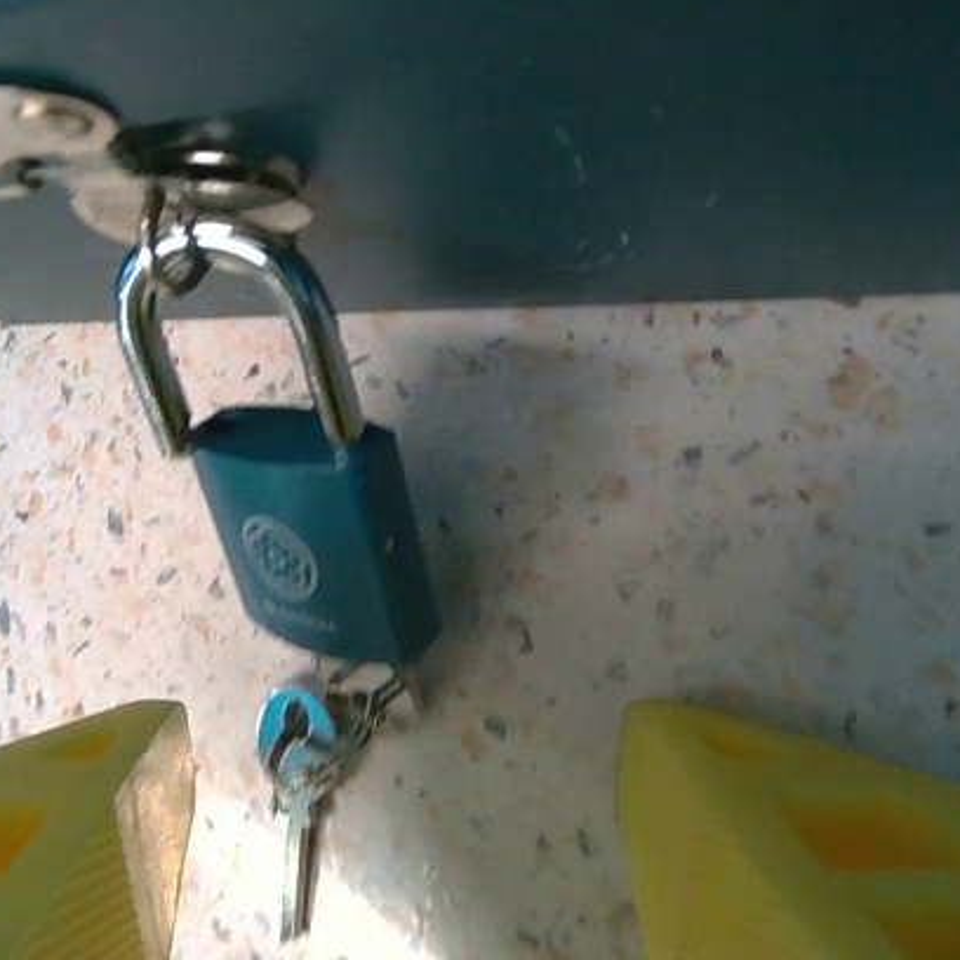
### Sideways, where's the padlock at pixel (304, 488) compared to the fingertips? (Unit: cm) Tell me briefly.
Roughly 1 centimetre to the left.

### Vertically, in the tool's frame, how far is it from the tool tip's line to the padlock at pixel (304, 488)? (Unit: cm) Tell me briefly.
A correction of 3 centimetres up.

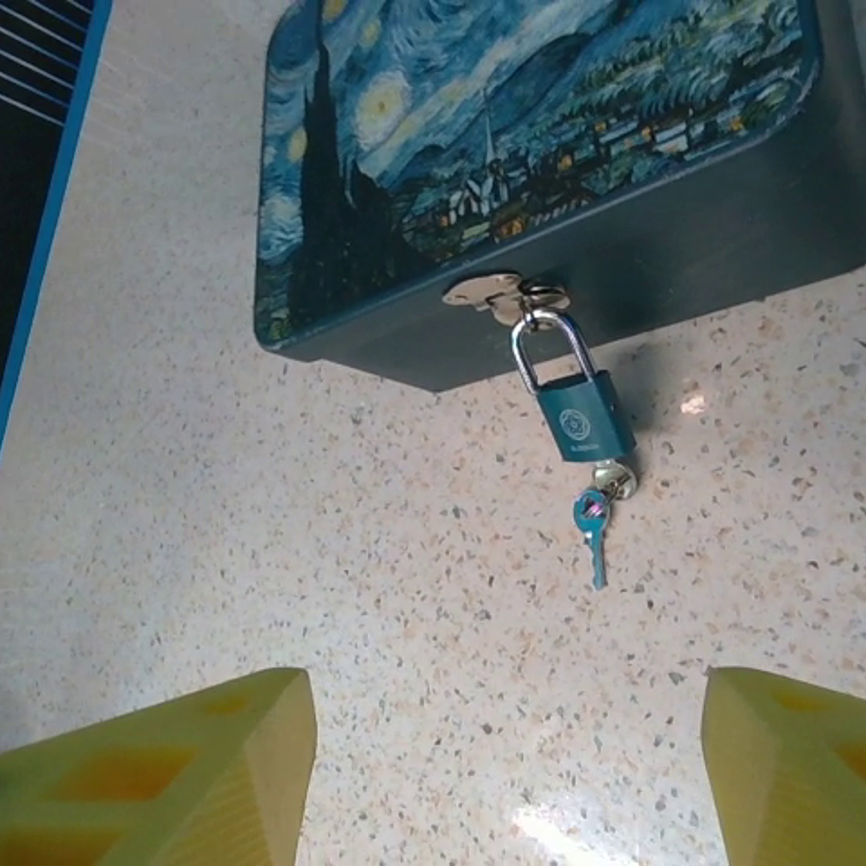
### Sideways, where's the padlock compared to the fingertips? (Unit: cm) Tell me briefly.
Roughly 2 centimetres to the right.

